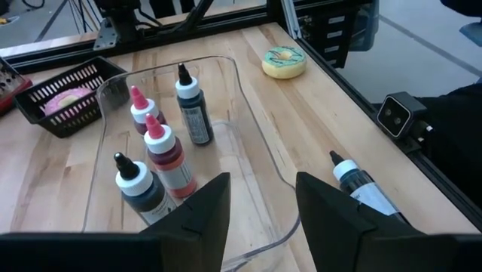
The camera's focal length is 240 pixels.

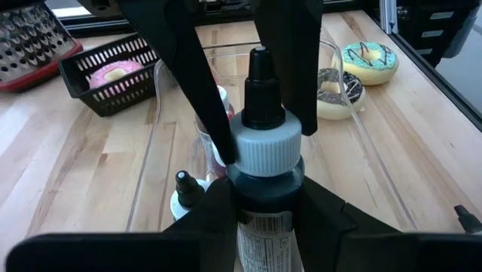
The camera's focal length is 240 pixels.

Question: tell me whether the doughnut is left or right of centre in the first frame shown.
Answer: Left

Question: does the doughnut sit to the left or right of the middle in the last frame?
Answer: Right

